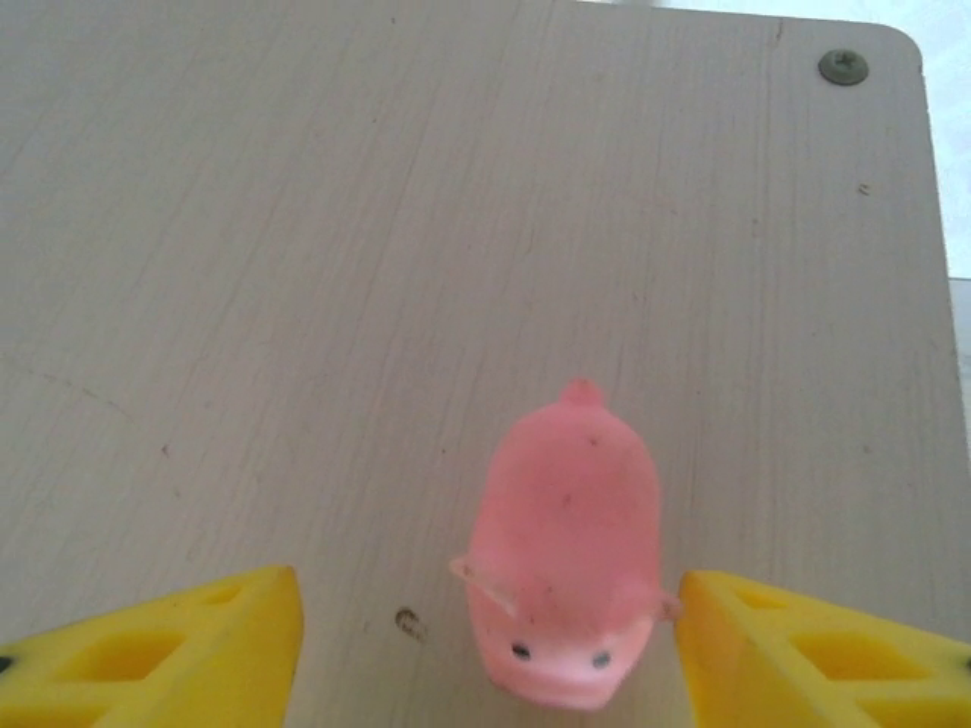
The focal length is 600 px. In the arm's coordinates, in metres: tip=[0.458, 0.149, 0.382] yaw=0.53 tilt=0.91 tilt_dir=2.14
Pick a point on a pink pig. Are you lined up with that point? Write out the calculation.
Pink pig: at (562, 564)
Spot straight below the gripper: (489, 599)
Gap right in the picture ~ 0.011 m
Gap up in the picture ~ 0.003 m
Picture right, in the arm's axes = (cos(yaw), sin(yaw)) = (cos(0.53), sin(0.53)) = (0.863, 0.506)
Picture up, in the arm's axes = (-sin(yaw), cos(yaw)) = (-0.506, 0.863)
Move = gap right * picture right + gap up * picture up = 0.011 * (0.863, 0.506) + 0.003 * (-0.506, 0.863) = (0.008, 0.008) m
Target = tip + move = (0.458, 0.149) + (0.008, 0.008) = (0.466, 0.157) m
Distance to move = sqrt(0.008**2 + 0.008**2) = 0.011 m
Lined up (within 0.02 m)? 0.011 < 0.02, so yes
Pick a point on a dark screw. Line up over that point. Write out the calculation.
Dark screw: at (841, 67)
Spot straight below the gripper: (489, 599)
Gap right in the picture ~ 0.092 m
Gap up in the picture ~ 0.133 m
Picture right, in the arm's axes = (cos(yaw), sin(yaw)) = (cos(0.53), sin(0.53)) = (0.863, 0.506)
Picture up, in the arm's axes = (-sin(yaw), cos(yaw)) = (-0.506, 0.863)
Move = gap right * picture right + gap up * picture up = 0.092 * (0.863, 0.506) + 0.133 * (-0.506, 0.863) = (0.012, 0.161) m
Target = tip + move = (0.458, 0.149) + (0.012, 0.161) = (0.470, 0.310) m
Distance to move = sqrt(0.012**2 + 0.161**2) = 0.161 m
Lined up before the move (within 0.02 m)? 0.161 >= 0.02, so no
